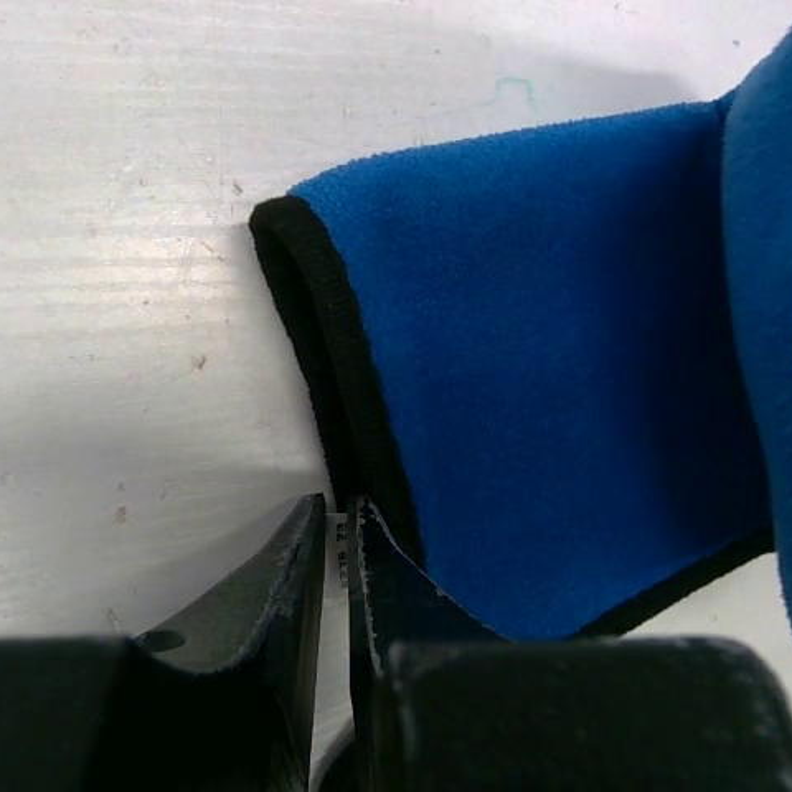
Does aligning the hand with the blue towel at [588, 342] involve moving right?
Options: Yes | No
Yes
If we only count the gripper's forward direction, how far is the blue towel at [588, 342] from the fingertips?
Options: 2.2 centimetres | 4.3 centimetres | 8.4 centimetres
4.3 centimetres
